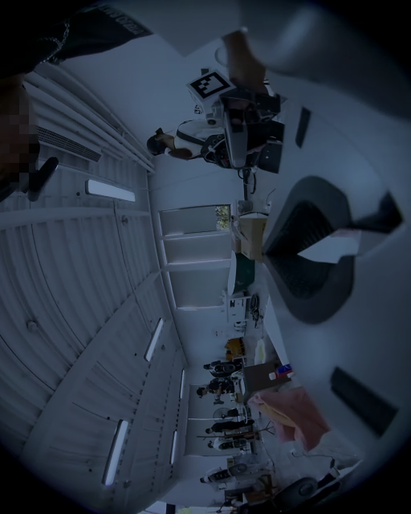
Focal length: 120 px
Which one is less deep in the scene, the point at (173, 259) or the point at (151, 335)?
Closer: the point at (151, 335)
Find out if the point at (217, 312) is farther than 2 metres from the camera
yes
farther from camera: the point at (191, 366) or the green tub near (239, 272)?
The point at (191, 366) is the farther one.
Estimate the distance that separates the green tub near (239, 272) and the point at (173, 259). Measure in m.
The distance is about 2.11 metres.
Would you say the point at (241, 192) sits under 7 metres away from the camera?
yes
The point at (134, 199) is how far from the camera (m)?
Estimated at 2.11 metres.
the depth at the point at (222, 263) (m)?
Around 3.77 metres.
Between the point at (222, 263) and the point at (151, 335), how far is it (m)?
I'd say 2.97 metres.
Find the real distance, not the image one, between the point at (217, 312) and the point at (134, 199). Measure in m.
Roughly 4.39 metres.
